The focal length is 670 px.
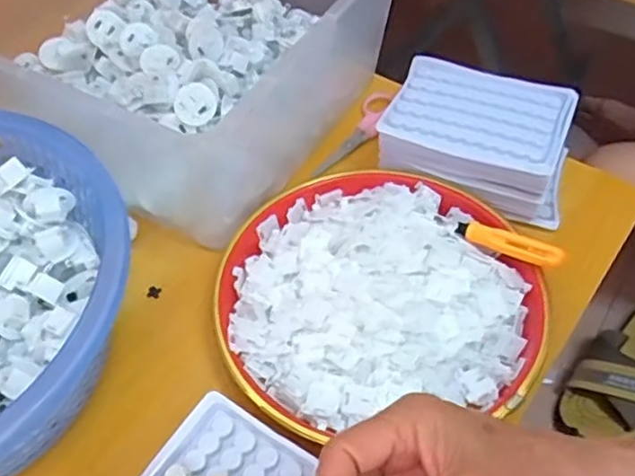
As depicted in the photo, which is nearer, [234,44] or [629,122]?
[234,44]

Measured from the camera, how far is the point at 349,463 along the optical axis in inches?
10.73

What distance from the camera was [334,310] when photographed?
436 millimetres

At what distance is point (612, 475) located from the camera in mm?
266

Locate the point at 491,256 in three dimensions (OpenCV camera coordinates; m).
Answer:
(0.122, 0.013, 0.474)

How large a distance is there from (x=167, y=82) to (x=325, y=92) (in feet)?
0.45

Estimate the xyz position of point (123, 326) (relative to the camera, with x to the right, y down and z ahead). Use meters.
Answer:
(-0.140, 0.064, 0.479)

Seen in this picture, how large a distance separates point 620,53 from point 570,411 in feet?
2.64

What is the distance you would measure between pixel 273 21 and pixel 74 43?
178mm

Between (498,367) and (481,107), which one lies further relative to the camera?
(481,107)

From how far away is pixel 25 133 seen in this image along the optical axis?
44.8 cm

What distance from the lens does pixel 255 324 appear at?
1.443ft

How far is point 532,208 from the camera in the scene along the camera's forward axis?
502 millimetres

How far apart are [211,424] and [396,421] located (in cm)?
12.5

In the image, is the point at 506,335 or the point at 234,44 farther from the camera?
the point at 234,44

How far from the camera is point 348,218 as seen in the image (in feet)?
1.61

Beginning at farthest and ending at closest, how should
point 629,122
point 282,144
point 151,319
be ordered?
point 629,122, point 282,144, point 151,319

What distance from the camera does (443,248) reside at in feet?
1.53

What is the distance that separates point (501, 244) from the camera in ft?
1.53

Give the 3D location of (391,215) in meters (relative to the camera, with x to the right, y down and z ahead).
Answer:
(0.053, -0.016, 0.486)

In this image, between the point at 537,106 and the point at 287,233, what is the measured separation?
0.699ft

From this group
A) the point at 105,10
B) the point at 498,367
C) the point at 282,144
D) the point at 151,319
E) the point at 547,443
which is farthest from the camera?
the point at 105,10

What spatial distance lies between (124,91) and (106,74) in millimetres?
38
